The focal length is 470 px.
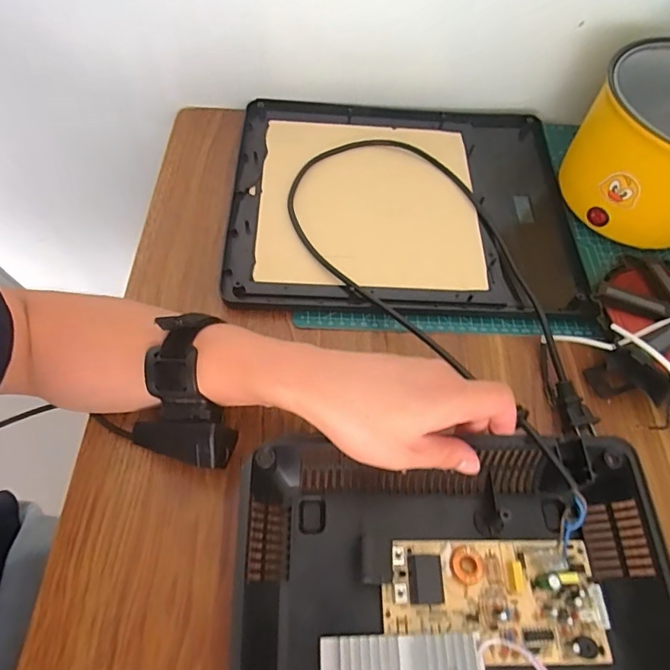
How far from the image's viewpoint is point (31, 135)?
0.666 m

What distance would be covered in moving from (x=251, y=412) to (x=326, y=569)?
127 millimetres

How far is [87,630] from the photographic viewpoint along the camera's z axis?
0.302 m

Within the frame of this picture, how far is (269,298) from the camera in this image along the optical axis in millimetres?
423

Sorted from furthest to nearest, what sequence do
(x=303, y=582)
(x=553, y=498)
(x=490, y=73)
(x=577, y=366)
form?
1. (x=490, y=73)
2. (x=577, y=366)
3. (x=553, y=498)
4. (x=303, y=582)

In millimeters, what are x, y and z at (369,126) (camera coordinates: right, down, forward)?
(41, -246, 549)

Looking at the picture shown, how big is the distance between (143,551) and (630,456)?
34.7cm

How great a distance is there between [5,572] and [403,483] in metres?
0.336

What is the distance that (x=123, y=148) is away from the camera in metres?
0.709

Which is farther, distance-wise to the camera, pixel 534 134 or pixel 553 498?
pixel 534 134

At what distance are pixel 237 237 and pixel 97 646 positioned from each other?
1.119 feet

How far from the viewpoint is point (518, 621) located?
30.4cm

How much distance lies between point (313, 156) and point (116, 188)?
414 mm

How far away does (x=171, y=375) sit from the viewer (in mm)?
308

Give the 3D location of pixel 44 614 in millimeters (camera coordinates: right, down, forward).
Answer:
(-189, 182, 303)

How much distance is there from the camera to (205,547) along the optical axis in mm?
332

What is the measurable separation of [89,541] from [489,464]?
0.288 meters

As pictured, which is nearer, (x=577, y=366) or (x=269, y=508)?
(x=269, y=508)

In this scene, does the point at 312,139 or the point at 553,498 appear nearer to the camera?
the point at 553,498

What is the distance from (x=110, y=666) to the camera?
0.293 meters

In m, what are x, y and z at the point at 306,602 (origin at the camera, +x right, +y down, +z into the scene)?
(-0.019, 0.181, 0.315)

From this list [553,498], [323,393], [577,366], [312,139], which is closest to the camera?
[323,393]

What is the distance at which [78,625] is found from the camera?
0.302 metres
